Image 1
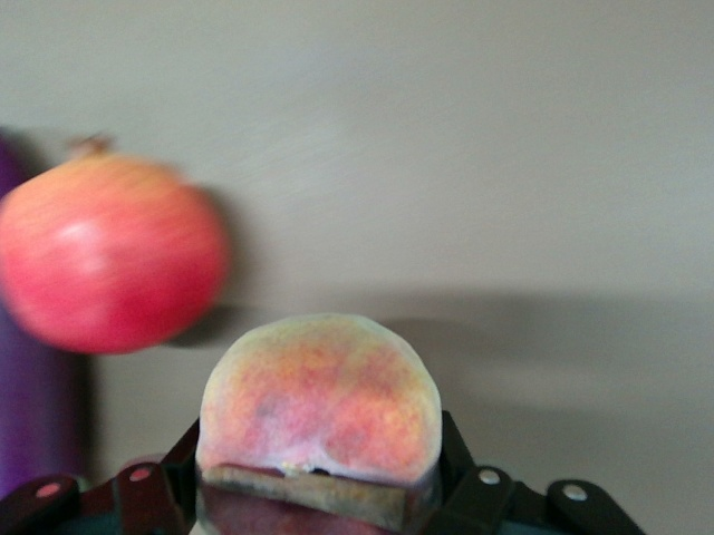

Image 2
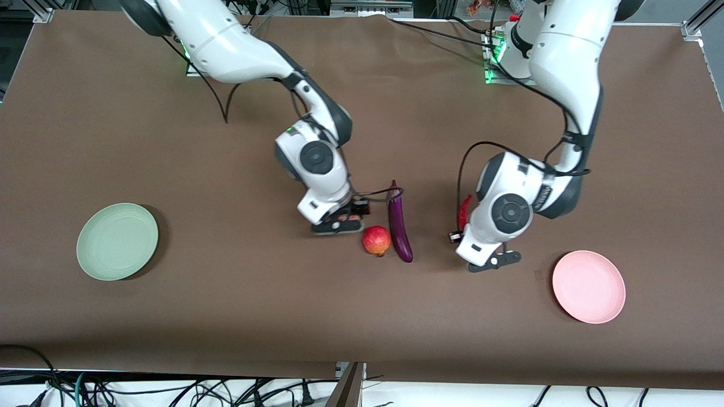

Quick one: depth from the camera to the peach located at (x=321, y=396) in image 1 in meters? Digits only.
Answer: 0.106
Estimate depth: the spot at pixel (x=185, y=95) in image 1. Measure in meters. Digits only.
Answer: 0.204
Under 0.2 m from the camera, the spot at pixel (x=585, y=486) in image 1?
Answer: Yes.
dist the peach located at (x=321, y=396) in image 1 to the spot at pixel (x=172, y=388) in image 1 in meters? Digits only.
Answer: 0.144
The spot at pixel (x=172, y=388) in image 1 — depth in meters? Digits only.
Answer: 0.218
